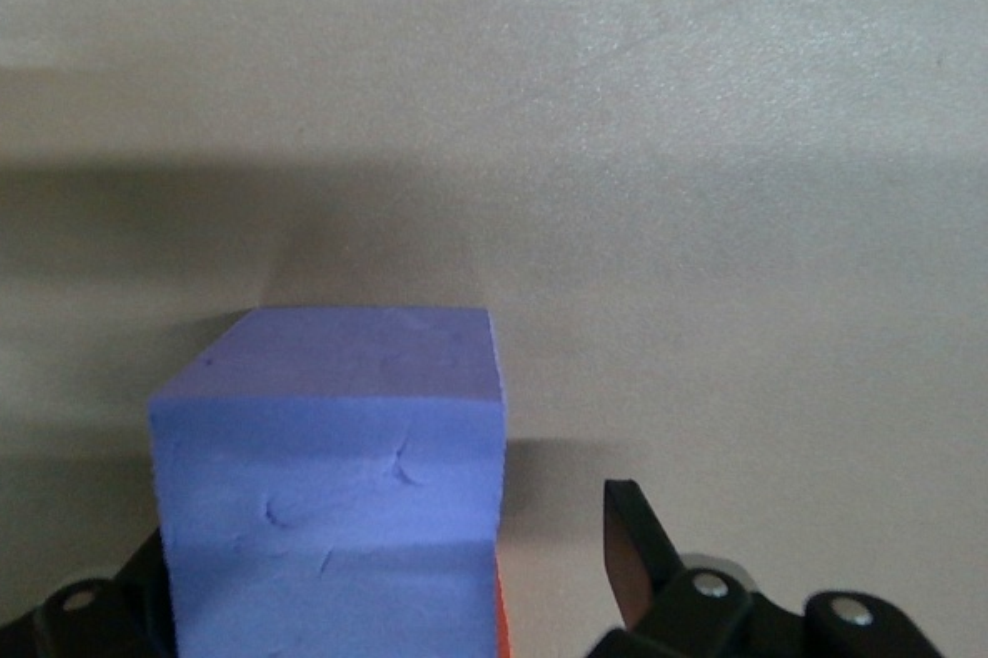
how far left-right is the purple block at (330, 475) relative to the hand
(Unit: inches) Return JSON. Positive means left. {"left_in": 0.4}
